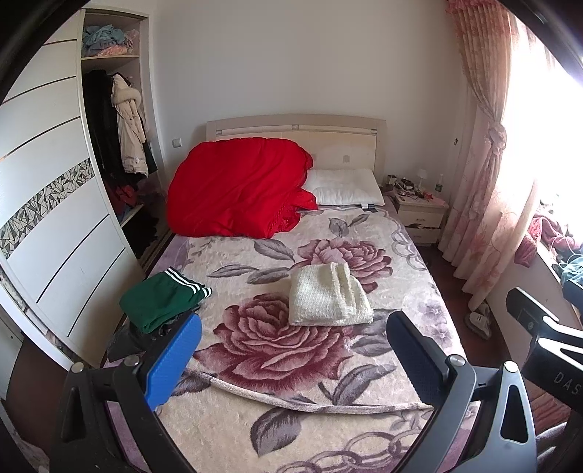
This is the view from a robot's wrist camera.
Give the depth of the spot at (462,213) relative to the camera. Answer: approximately 132.2 centimetres
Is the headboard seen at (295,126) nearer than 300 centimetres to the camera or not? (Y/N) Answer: Y
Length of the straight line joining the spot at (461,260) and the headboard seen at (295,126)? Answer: approximately 162.5 centimetres
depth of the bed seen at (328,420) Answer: approximately 47.7 centimetres
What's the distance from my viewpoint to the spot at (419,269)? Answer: approximately 96.0 centimetres
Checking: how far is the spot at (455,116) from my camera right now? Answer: approximately 132.0 centimetres
